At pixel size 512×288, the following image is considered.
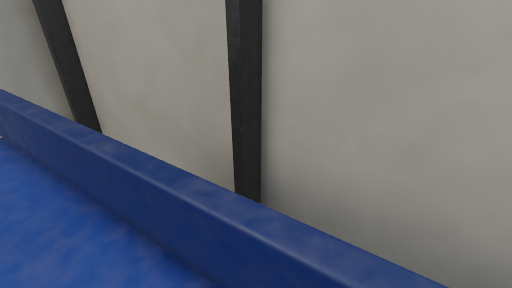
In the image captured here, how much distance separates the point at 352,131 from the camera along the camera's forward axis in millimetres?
991

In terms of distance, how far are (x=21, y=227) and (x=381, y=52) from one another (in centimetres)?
100.9

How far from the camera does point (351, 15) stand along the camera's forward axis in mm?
841

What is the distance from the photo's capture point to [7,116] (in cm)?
67.4

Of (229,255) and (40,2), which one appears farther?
(40,2)

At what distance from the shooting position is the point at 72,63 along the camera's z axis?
191.5 centimetres

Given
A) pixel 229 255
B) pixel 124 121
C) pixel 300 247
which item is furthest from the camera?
pixel 124 121

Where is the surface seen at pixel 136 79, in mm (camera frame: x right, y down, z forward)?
(-747, -403, 1644)

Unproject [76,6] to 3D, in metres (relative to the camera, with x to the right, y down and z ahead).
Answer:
(-1.158, -0.887, 1.696)

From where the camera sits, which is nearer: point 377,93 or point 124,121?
point 377,93

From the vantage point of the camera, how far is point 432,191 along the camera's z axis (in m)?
0.915

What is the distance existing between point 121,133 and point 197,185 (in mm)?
1946

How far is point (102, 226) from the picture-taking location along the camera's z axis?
49.4 centimetres

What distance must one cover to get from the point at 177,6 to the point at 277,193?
1.021m

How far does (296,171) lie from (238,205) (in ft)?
3.023

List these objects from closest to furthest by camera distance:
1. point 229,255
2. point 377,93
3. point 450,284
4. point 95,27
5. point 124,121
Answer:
point 229,255 → point 377,93 → point 450,284 → point 95,27 → point 124,121

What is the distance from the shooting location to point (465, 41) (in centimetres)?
71.3

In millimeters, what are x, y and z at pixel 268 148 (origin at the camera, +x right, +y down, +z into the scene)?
(60, 22, 1259)

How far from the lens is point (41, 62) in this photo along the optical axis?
2.147 m

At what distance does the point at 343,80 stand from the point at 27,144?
3.153ft

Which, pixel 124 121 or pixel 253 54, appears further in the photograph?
pixel 124 121

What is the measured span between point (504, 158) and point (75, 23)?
236.2 centimetres

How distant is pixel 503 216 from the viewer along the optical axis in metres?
0.825
